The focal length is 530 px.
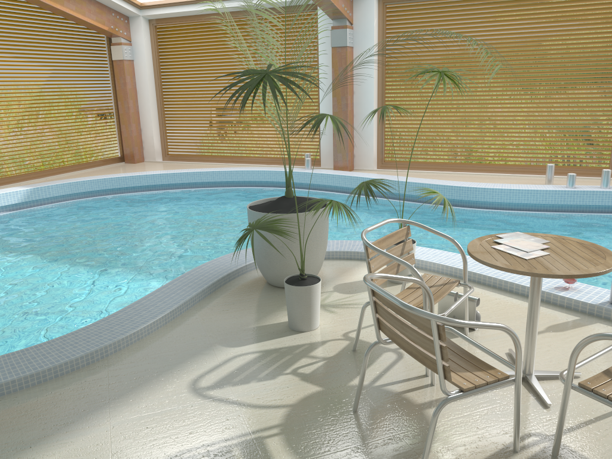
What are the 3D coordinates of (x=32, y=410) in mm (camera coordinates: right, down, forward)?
(-1400, 926, 2714)

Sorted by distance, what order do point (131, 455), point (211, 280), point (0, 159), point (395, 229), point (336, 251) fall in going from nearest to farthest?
point (131, 455) → point (211, 280) → point (336, 251) → point (395, 229) → point (0, 159)

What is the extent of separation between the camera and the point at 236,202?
8666mm

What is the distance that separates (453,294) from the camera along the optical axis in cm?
349

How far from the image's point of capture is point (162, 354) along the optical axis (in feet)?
10.6

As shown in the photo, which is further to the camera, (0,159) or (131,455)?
(0,159)

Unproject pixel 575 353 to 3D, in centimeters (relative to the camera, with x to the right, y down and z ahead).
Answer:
(107, 49, 210)

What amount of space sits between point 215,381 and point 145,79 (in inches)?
388

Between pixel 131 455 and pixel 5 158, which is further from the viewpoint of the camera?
pixel 5 158

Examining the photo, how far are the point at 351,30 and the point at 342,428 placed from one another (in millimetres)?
8036

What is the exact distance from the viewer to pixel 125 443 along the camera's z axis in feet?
8.00

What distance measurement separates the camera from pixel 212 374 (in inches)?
118

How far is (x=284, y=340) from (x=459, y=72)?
24.2 feet

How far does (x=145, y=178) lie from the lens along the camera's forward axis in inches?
382

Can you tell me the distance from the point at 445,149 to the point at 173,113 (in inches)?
356

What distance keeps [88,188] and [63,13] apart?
3.38 metres

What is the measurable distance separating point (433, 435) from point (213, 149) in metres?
10.3

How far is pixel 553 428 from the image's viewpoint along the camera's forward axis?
245cm

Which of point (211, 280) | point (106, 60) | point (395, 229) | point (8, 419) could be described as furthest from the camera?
point (106, 60)

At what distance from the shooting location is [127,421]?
2599 millimetres

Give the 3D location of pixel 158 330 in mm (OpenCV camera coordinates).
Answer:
(-991, 682, 3567)

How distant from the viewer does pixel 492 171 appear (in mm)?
9177

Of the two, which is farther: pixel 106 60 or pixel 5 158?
pixel 5 158
